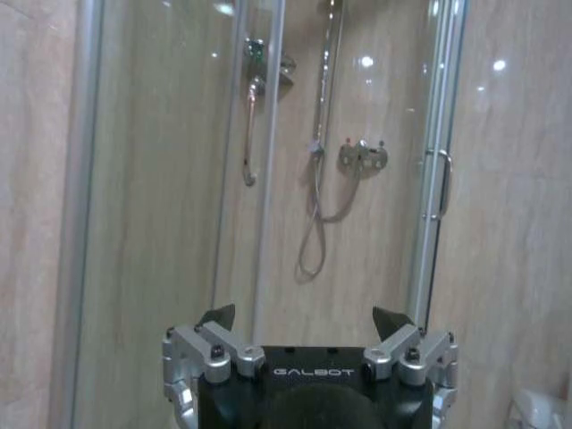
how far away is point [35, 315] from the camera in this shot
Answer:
~63.6 cm.
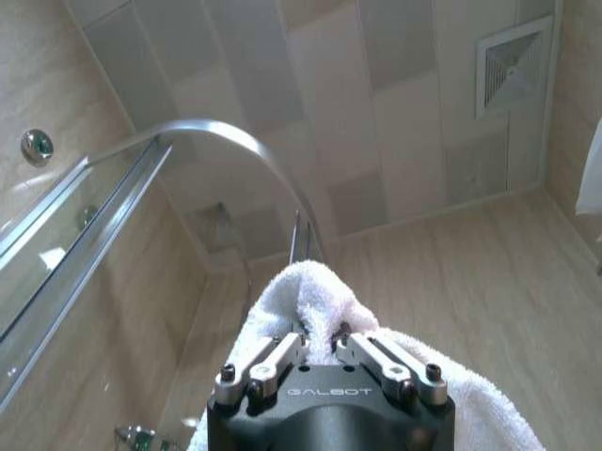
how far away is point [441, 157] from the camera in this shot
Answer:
~160.8 cm.
